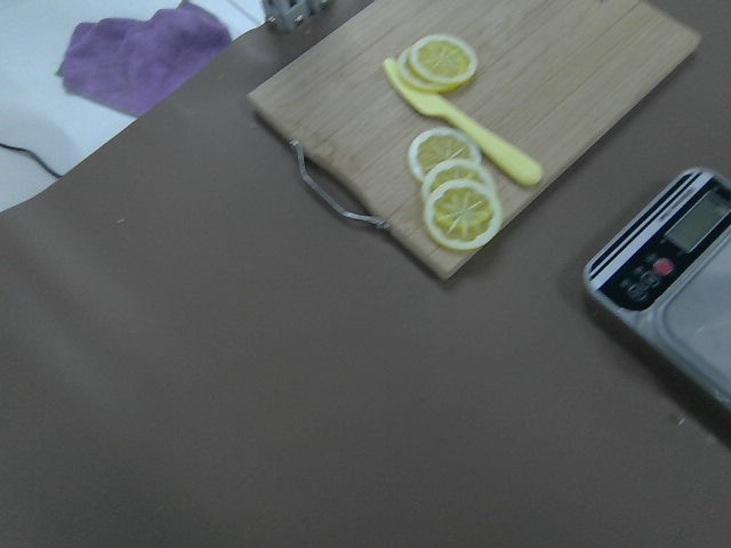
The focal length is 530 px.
Operator: what depth is the point at (324,179) at
Measure in cm. No need to be exact. Tell me briefly.
Robot: Roughly 44cm from the viewpoint.
Operator: Where along the depth axis is the point at (274,404), counting from the camera, in cm? No need to be exact. Answer in a sentence.
Robot: That's 41cm.
Operator: What distance separates the point at (569,324) from the camera, in cm? No need to be exact. Answer in a sentence.
Robot: The point at (569,324) sits about 40cm away.
